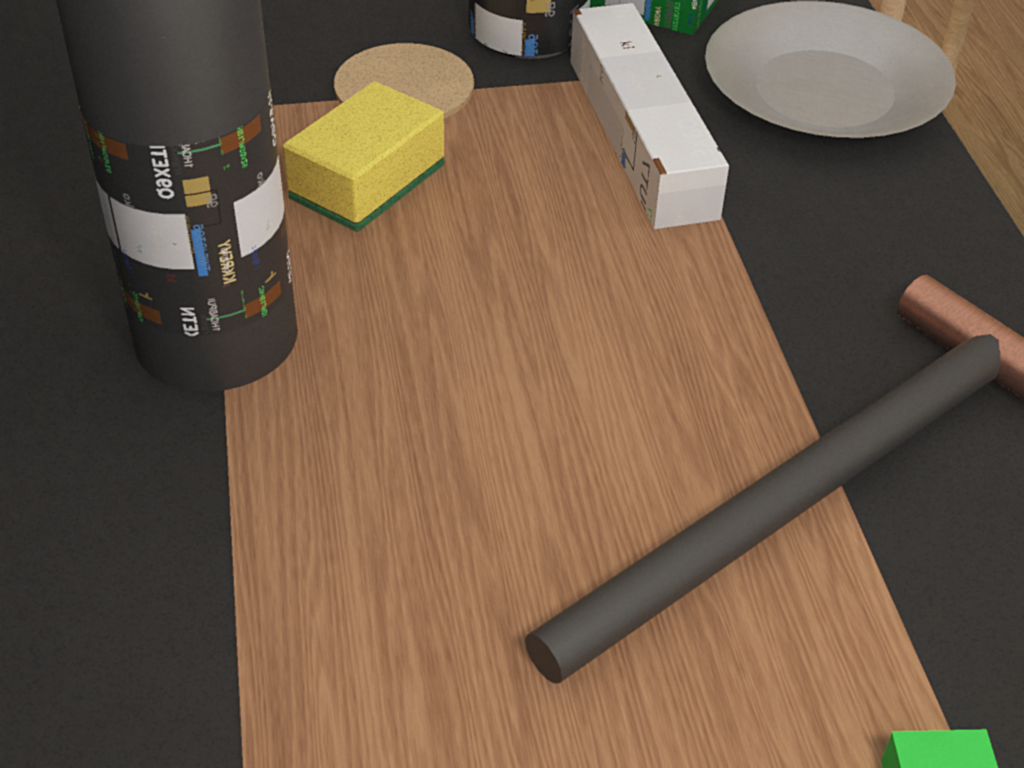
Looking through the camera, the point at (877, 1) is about 243.3 cm away.
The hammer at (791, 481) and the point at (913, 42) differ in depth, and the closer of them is the hammer at (791, 481).
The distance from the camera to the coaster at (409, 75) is 96.2 cm.
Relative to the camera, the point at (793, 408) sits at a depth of 75.5 cm.
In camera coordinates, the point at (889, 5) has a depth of 174.0 cm.
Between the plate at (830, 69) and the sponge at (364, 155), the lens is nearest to the sponge.
